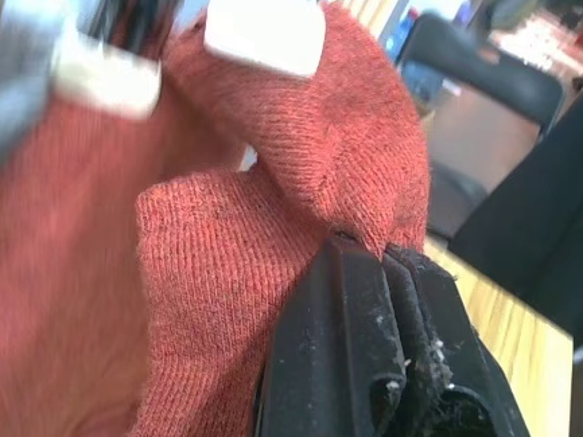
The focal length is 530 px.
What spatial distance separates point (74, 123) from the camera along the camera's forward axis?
12.8 cm

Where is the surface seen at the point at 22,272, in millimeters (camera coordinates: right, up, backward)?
(-66, -13, -132)

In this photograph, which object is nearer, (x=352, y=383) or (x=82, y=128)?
(x=352, y=383)

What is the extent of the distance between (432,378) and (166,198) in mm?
64

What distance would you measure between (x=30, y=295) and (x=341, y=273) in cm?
9.2

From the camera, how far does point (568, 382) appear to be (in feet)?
1.32

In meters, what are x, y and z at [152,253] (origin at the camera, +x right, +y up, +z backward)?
(-0.026, -0.007, -0.100)

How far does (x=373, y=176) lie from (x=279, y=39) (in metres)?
0.03

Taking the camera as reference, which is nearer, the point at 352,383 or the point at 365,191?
the point at 352,383

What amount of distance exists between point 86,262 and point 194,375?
57 mm

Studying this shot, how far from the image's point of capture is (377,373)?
0.06m

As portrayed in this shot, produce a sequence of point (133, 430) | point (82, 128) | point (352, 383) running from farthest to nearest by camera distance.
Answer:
point (82, 128), point (133, 430), point (352, 383)

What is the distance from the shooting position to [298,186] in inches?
3.75

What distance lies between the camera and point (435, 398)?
6.0 cm

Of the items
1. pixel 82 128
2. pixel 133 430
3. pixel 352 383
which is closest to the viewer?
pixel 352 383

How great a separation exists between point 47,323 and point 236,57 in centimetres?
8.5

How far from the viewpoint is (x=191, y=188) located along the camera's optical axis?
0.10 metres

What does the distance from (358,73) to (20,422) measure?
0.403 ft

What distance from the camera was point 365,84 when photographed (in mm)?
101

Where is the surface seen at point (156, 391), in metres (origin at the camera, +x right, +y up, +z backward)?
(-0.022, -0.029, -0.088)

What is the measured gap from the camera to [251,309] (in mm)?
90

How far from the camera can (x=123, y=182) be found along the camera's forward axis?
130 millimetres

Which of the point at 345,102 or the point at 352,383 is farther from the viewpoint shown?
the point at 345,102
